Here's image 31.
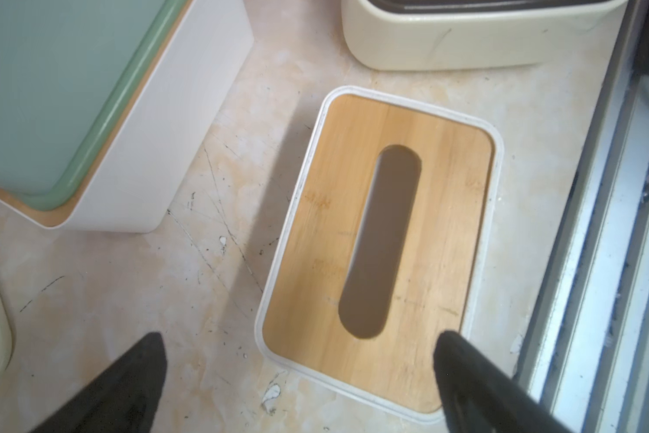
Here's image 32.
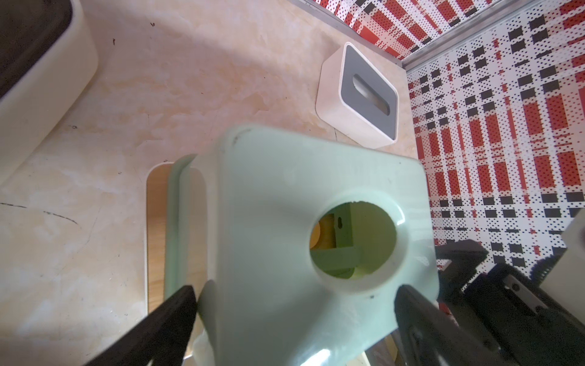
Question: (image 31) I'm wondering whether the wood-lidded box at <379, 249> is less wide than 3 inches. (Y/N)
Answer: N

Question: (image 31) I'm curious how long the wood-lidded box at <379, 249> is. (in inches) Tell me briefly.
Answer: About 7.2 inches, I think.

